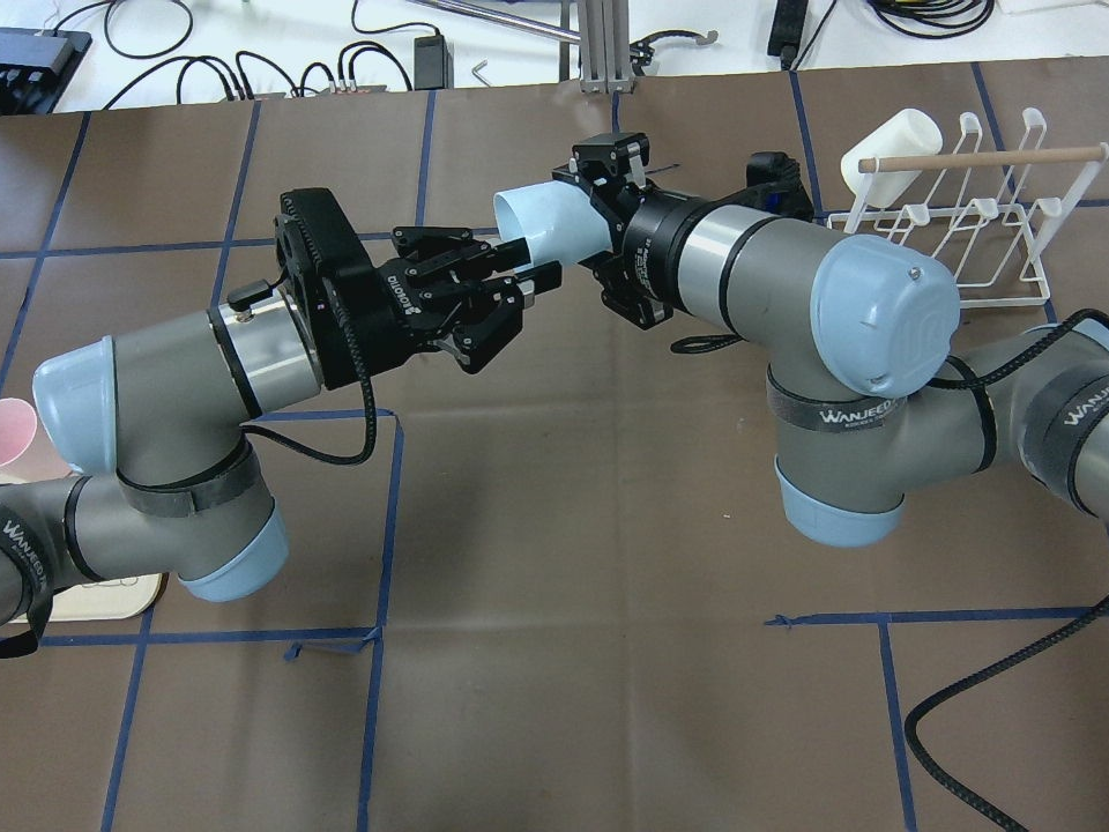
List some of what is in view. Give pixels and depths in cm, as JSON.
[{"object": "white ikea cup", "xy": [906, 132], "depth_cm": 81.7}, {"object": "black power adapter", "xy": [433, 62], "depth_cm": 120.2}, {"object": "aluminium frame post", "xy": [604, 24], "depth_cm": 97.1}]
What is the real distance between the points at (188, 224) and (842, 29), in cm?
96.6
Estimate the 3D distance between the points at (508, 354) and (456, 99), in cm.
40.4
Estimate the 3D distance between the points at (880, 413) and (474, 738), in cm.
50.6
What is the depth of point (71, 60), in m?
1.265
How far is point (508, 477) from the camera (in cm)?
86.0
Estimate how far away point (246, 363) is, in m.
0.492
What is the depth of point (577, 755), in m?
0.742
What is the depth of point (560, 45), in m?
1.215
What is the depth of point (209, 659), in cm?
79.4
